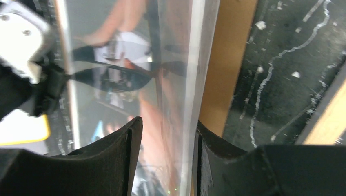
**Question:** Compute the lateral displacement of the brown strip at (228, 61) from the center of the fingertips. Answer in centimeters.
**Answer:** About 6.0 cm to the right, I think.

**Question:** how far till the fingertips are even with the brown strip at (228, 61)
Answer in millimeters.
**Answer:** Around 49 mm to go.

